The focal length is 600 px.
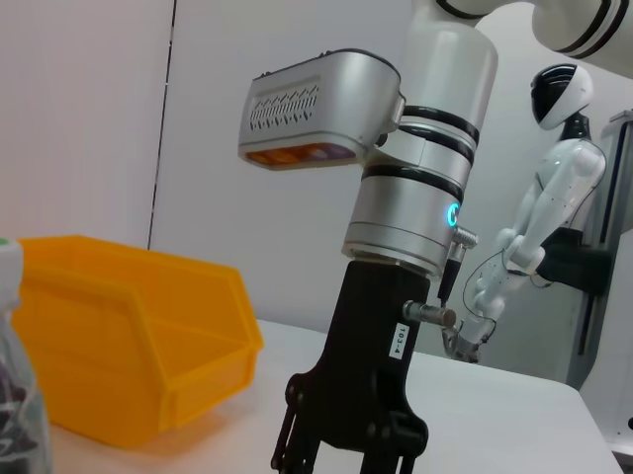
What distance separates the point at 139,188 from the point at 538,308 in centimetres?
168.5

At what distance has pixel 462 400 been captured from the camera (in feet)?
2.051

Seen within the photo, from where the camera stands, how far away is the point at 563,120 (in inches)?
75.03

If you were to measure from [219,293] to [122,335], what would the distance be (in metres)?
0.124

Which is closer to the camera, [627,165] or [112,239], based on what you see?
[112,239]

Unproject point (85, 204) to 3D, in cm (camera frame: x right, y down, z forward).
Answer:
(-26.6, -4.1, 72.1)

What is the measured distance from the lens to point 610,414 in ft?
5.970

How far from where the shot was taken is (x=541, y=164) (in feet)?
6.297

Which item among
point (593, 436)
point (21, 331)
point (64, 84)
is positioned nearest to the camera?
point (21, 331)

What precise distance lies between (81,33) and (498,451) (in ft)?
1.955

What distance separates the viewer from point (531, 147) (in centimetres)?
215.3

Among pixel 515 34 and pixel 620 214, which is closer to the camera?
pixel 620 214

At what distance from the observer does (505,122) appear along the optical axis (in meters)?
2.169

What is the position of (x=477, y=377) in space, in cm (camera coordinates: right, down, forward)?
(19.6, 16.2, 70.9)

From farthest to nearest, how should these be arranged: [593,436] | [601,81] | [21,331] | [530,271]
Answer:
1. [601,81]
2. [530,271]
3. [593,436]
4. [21,331]

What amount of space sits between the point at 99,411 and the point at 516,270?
154.0 cm

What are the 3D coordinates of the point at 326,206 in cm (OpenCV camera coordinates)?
(2.4, -4.5, 82.9)

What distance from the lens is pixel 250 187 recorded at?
0.850 meters

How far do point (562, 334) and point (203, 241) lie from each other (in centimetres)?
163.8

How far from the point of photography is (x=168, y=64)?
0.860 m

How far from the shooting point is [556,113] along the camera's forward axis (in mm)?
1894

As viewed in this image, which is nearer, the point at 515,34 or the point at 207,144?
the point at 207,144

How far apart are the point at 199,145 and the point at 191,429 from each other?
0.482 m
